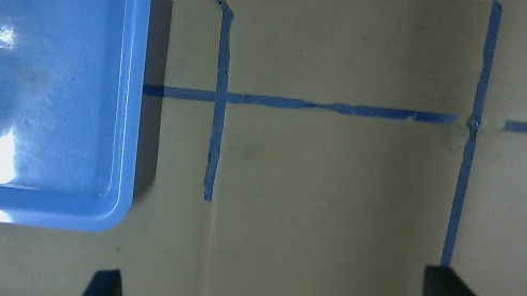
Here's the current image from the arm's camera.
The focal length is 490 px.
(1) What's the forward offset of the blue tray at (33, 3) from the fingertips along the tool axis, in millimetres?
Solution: It's 283 millimetres.
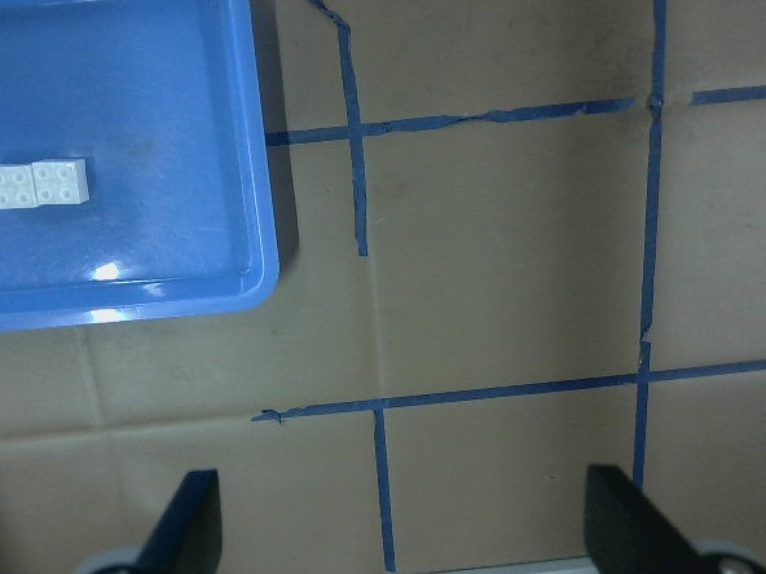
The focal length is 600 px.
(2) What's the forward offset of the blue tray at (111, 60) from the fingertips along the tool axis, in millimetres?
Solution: It's 305 millimetres.
